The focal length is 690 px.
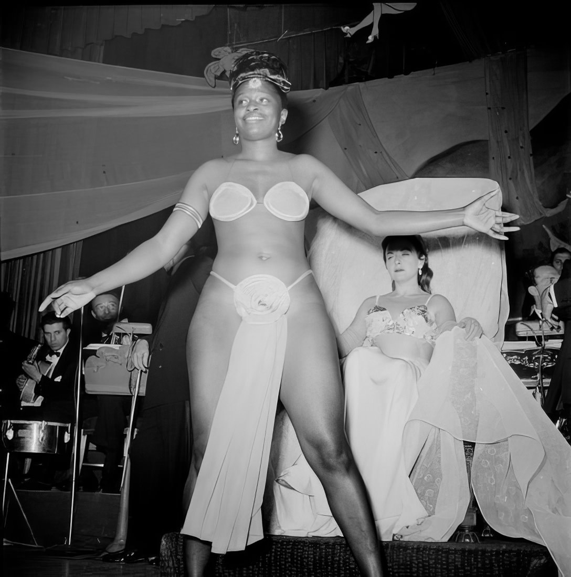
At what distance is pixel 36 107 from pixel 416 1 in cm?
233

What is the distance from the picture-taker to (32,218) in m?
3.92

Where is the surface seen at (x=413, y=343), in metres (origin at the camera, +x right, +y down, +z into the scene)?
(0.66, 0.28, 3.52)

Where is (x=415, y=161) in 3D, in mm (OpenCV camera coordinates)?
(743, -728, 3926)

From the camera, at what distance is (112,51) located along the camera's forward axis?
160 inches

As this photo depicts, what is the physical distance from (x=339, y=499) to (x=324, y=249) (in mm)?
1368

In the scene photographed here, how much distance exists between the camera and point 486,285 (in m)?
3.72

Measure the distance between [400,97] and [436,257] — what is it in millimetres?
991

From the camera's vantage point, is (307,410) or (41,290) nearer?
(307,410)

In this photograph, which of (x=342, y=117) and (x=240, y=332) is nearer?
(x=240, y=332)

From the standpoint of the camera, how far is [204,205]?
3.60 meters

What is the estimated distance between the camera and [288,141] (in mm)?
3881

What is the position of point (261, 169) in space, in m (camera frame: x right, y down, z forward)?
(-0.13, -0.62, 3.60)

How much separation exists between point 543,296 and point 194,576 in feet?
7.51

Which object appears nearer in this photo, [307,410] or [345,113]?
[307,410]

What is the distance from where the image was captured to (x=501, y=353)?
11.8 ft

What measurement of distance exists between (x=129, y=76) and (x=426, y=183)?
1.84 m

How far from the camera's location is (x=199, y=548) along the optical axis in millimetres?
3168

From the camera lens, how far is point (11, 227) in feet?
12.8

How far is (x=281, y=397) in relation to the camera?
10.8ft

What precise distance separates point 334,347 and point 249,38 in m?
1.96
